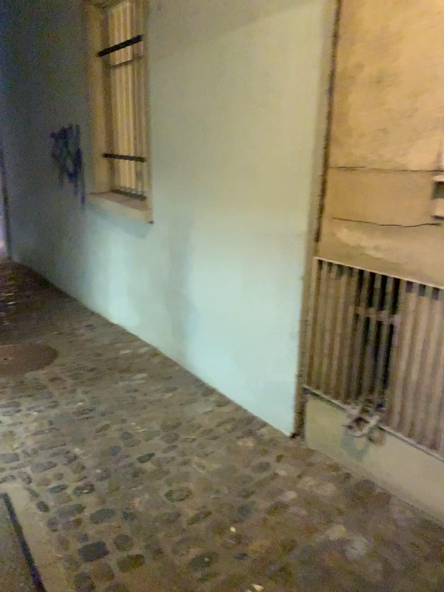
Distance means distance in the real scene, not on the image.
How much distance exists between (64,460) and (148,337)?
5.14ft

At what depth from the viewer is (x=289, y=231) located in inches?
85.5

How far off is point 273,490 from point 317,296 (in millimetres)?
830

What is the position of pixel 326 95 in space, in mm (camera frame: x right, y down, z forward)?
(415, -769, 1944)

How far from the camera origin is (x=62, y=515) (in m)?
1.89

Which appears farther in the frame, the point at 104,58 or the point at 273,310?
the point at 104,58

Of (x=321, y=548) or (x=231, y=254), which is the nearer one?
(x=321, y=548)

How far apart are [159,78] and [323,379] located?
212 centimetres

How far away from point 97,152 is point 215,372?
252 cm

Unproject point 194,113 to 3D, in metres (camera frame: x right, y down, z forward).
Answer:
(-0.15, -0.99, 2.78)

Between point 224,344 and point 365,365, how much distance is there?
0.96m

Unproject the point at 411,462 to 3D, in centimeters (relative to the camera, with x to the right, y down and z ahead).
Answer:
(72, 65, 185)

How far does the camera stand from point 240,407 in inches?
107

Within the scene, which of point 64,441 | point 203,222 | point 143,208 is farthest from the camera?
point 143,208

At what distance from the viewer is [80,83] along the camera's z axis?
4430 mm

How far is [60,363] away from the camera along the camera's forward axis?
11.4 feet

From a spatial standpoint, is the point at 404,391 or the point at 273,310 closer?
the point at 404,391

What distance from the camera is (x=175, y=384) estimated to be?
3064 mm

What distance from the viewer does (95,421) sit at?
2631 millimetres

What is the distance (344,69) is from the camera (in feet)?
6.12

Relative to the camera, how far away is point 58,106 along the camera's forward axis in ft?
16.2

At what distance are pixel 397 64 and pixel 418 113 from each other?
0.19 metres

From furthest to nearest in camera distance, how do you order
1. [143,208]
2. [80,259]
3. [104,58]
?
1. [80,259]
2. [104,58]
3. [143,208]
